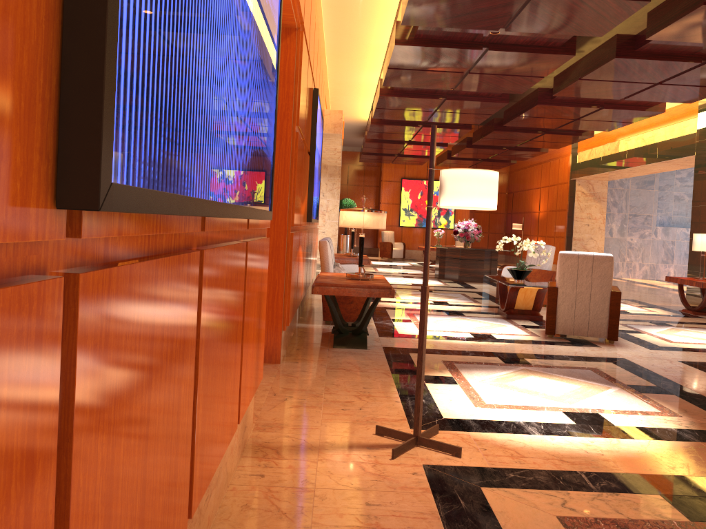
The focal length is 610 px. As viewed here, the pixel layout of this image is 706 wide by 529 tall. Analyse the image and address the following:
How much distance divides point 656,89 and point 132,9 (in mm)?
9269

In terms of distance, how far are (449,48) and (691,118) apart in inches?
269

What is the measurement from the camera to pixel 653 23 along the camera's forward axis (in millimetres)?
6431

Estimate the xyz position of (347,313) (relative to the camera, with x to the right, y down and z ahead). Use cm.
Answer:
(-6, 81, 677)

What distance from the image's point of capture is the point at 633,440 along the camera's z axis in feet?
11.2

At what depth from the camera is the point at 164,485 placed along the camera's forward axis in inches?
54.8

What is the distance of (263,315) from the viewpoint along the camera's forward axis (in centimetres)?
314

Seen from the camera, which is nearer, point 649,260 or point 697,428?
point 697,428

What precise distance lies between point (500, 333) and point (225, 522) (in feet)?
16.4

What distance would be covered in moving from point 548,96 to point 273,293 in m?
7.21

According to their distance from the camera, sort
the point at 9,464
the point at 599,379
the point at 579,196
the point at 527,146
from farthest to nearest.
the point at 579,196 → the point at 527,146 → the point at 599,379 → the point at 9,464

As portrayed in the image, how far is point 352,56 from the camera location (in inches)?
436

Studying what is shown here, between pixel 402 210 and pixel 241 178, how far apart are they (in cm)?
2002

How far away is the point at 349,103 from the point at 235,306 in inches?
540

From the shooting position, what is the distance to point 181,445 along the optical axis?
60.4 inches

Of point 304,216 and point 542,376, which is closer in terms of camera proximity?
point 542,376

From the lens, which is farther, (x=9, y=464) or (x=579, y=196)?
(x=579, y=196)

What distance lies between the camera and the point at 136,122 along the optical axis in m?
0.93

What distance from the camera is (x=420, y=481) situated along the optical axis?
273 cm

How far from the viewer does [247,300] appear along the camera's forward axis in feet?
8.37

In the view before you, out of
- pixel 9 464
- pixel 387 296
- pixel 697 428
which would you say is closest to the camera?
pixel 9 464

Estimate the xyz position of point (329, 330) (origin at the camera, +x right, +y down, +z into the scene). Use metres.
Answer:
(-0.24, 0.95, 6.45)

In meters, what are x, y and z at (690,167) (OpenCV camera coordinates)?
(7.24, -1.57, 13.10)
